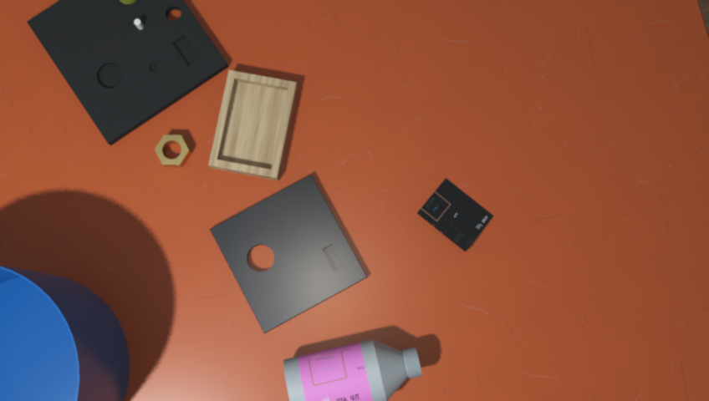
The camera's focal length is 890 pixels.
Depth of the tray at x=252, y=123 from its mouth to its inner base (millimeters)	12
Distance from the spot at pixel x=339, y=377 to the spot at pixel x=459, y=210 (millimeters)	218
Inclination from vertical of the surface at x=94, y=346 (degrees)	1
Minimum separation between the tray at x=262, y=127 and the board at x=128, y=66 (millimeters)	9
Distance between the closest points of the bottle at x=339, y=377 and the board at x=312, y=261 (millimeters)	37
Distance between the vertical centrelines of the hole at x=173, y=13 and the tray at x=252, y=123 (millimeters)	153
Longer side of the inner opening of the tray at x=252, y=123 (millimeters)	90
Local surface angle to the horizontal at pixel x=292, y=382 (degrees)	17
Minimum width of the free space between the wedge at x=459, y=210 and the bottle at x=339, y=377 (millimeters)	114
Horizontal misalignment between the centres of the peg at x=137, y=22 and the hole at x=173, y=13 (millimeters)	38
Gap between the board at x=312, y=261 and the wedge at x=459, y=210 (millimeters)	79
